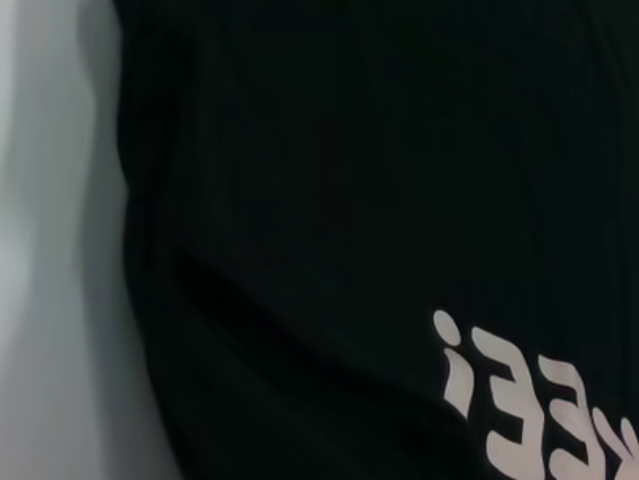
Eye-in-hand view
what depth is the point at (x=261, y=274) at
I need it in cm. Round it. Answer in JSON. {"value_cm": 24}
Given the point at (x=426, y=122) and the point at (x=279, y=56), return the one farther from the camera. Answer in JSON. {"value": "point at (x=426, y=122)"}
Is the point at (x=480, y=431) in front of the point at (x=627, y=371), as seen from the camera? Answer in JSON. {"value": true}
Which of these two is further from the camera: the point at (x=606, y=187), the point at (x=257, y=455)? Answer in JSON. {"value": "point at (x=606, y=187)"}
